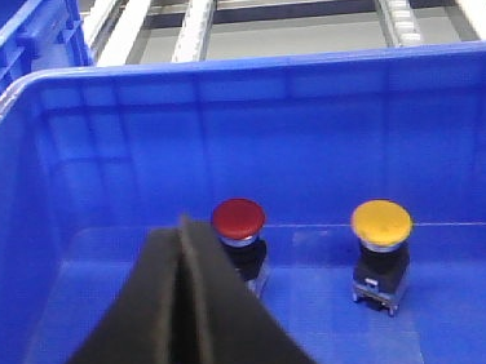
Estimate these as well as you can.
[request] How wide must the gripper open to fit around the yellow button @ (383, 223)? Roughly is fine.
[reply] 38 mm
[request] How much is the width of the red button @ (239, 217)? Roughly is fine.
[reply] 38 mm
